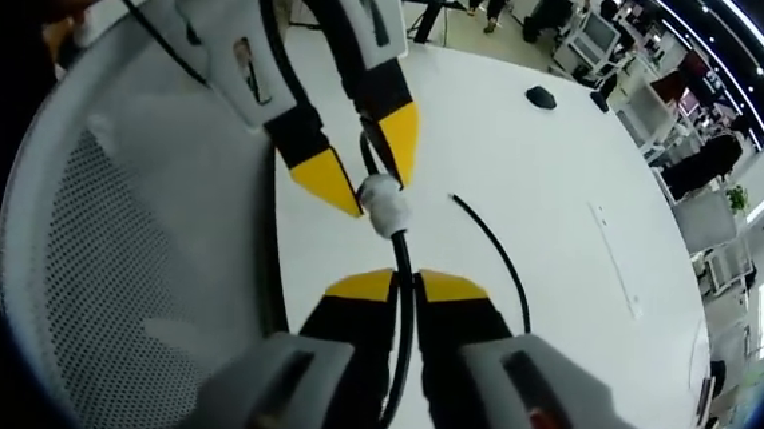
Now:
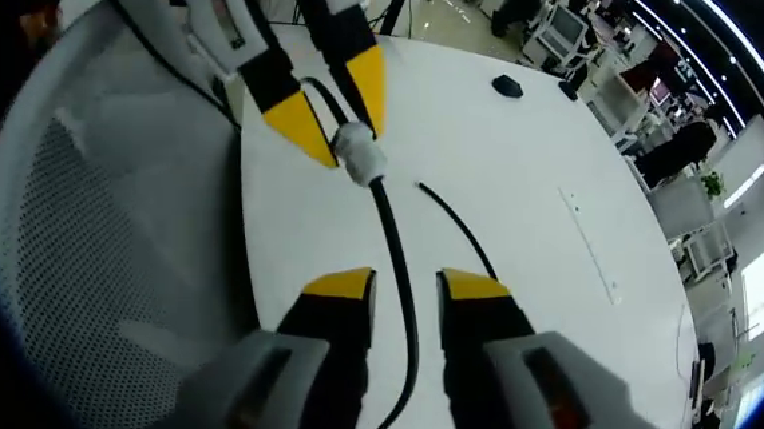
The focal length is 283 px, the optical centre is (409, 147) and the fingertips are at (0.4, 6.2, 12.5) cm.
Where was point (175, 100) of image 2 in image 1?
[204, 103]
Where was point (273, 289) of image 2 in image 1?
[299, 287]
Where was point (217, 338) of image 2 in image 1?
[243, 332]
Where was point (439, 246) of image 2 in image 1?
[470, 259]
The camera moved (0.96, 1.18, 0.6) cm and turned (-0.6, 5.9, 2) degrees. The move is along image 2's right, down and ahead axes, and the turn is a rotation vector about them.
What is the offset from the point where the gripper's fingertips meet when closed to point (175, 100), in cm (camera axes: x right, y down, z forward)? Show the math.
Match in image 1: (204, 103)
Lens distortion: too large to triangulate
Estimated depth ≈ 19.6 cm
Right of the camera ≈ -22.1 cm
Down from the camera ≈ -4.4 cm
Offset = (right, down, depth) − fingertips = (-22.1, -4.4, 19.6) − (0.4, 6.2, 12.5) = (-22.5, -10.6, 7.1) cm
Is that point where the fingertips would close? no
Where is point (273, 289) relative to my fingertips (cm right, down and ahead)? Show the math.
Match in image 1: (299, 287)
Lens distortion: too large to triangulate
Estimated depth ≈ 23.1 cm
Right of the camera ≈ -13.5 cm
Down from the camera ≈ 14.1 cm
Offset = (right, down, depth) − fingertips = (-13.5, 14.1, 23.1) − (0.4, 6.2, 12.5) = (-13.9, 7.9, 10.6) cm
Is that point where the fingertips would close? no
